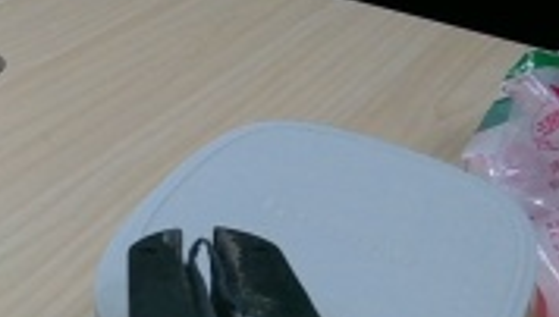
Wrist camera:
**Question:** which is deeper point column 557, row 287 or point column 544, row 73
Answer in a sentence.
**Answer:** Point column 544, row 73 lies farther out.

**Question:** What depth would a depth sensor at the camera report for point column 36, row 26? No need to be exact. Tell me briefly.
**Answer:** 48 centimeters from the camera.

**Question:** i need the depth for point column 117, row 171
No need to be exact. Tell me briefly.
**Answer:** Close to 35 centimeters.

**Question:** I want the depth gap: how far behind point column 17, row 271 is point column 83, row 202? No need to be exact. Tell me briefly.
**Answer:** 5 centimeters behind.

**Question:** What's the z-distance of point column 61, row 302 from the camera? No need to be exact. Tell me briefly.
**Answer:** Maybe 27 centimeters.

